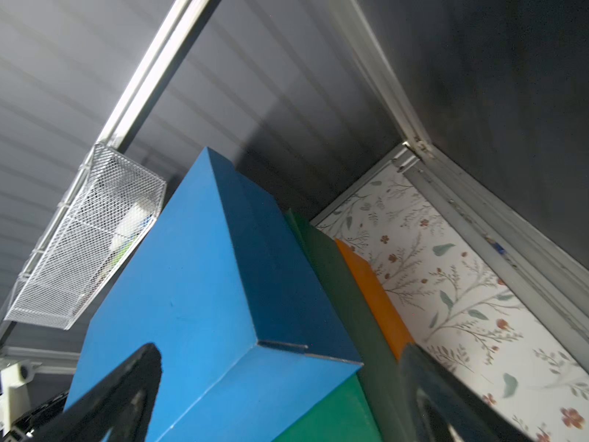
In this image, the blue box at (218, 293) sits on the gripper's left.
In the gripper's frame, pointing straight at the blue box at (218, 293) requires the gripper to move down.
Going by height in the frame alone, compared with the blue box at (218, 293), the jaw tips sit lower.
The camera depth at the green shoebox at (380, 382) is 8.8 inches.
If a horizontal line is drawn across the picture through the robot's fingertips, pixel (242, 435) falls below it.
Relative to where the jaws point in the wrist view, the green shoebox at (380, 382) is 5.4 inches down.
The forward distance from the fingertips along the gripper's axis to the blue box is 2.6 inches.
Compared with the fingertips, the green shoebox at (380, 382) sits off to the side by 3.4 inches right.
